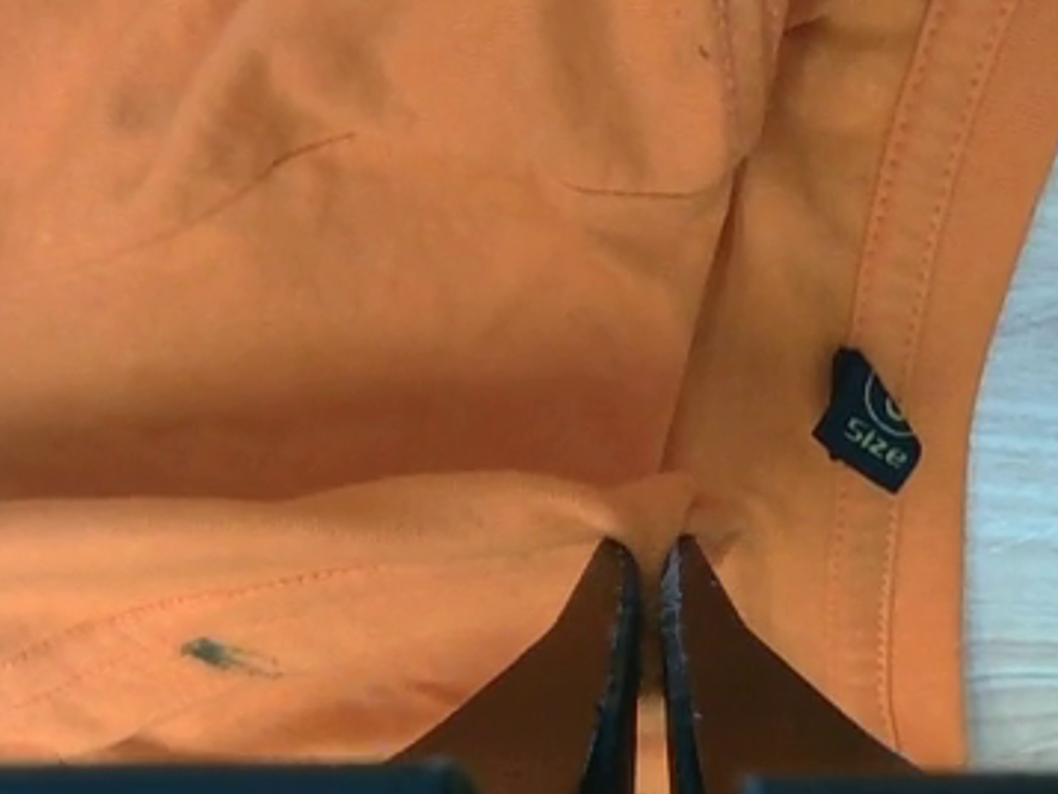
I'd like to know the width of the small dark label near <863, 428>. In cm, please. Around 1.1 cm.
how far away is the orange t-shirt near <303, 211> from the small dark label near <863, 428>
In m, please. Around 0.089 m.
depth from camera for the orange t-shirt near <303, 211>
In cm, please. Around 17.0 cm.
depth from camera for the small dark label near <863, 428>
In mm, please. Around 170 mm.
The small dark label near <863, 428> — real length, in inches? Around 0.7 in.
